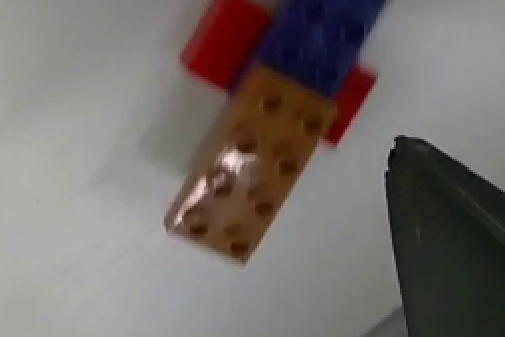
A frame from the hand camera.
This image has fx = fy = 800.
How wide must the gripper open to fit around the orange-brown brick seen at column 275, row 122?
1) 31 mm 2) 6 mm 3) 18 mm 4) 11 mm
1
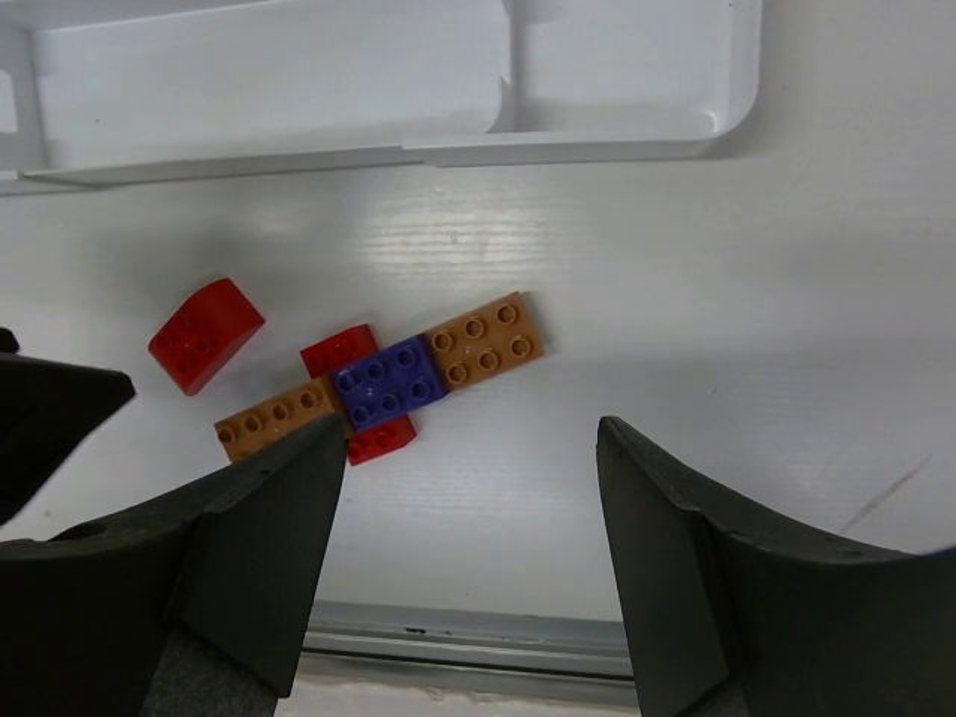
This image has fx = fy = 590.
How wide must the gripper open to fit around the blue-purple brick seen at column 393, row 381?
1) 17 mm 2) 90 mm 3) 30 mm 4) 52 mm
3
